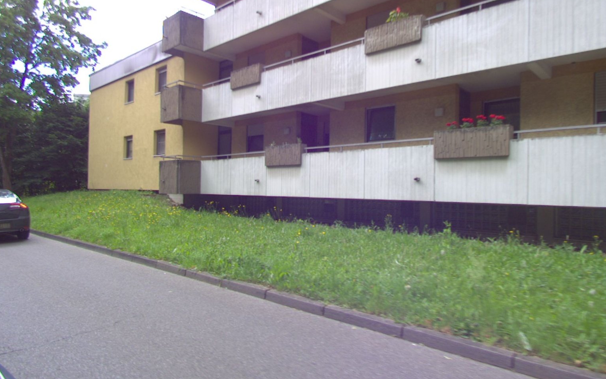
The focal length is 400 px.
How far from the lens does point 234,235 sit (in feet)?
30.3

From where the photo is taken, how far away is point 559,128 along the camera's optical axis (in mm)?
8383

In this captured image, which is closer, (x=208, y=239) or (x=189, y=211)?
(x=208, y=239)

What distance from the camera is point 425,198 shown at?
8.95m

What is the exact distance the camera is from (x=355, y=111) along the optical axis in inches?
479

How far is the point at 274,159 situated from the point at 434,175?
17.5ft

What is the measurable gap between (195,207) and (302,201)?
211 inches

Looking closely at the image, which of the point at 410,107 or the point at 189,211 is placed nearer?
the point at 410,107

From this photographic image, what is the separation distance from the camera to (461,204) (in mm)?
10140

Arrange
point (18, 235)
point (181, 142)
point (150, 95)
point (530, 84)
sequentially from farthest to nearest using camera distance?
point (150, 95) → point (181, 142) → point (18, 235) → point (530, 84)

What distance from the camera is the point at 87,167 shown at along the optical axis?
25565 millimetres

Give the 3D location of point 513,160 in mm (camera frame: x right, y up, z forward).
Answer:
(4161, 551, 7677)

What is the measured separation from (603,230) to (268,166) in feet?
28.9

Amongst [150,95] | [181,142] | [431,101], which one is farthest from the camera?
[150,95]

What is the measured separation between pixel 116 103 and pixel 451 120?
17.6 m

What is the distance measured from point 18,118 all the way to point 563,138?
2700 centimetres

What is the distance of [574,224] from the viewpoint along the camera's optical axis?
8322mm

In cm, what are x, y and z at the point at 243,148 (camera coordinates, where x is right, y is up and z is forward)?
(-237, 162, 1607)

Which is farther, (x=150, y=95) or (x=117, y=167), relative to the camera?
(x=117, y=167)

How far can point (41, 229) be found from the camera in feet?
41.3

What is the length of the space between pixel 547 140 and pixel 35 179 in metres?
28.4

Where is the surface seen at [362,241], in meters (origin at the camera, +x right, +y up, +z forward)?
(1.20, -1.01, 7.90)

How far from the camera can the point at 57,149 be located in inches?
985
